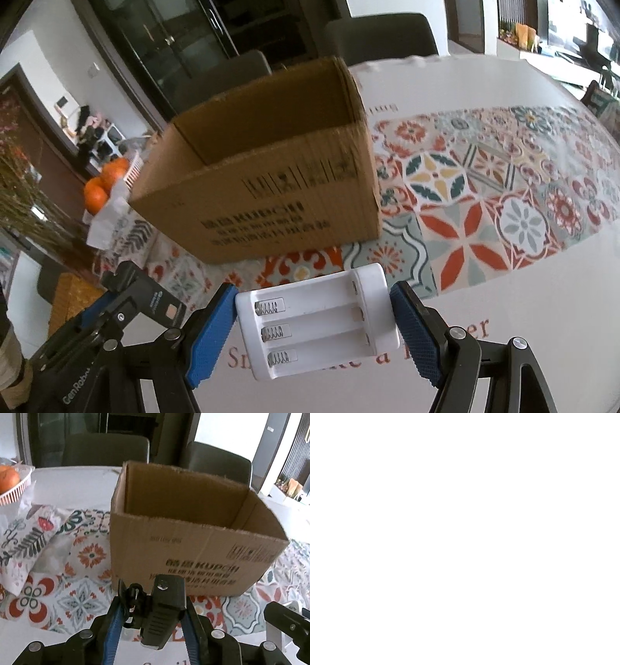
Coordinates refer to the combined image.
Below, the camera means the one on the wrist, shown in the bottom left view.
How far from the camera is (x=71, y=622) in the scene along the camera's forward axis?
0.710 feet

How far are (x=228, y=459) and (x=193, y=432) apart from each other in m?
0.639

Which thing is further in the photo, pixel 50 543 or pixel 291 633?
pixel 50 543

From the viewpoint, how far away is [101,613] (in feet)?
0.779

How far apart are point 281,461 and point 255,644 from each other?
298.9 cm

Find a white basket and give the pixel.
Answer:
(1, 499)

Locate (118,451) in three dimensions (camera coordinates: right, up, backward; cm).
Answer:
(-14.3, 35.4, -63.7)

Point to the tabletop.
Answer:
(9,649)

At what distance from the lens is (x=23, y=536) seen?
244 mm

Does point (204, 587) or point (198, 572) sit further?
point (204, 587)

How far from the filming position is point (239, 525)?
0.327 m

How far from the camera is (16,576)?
20.9 centimetres

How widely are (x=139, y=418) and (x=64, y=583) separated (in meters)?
3.052

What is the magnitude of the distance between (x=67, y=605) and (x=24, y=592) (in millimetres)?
90

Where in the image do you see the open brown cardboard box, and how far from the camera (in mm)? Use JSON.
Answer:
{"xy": [194, 539], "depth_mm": 185}

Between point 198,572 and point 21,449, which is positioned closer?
point 198,572

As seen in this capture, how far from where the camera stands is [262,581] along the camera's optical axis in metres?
0.332

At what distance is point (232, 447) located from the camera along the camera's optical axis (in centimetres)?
131.3

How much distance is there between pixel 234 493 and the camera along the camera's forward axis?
11.81 inches

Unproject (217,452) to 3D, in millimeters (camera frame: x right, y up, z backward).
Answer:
(313, 443, -777)

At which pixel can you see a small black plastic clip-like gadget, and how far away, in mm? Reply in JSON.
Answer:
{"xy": [163, 614], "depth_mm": 94}
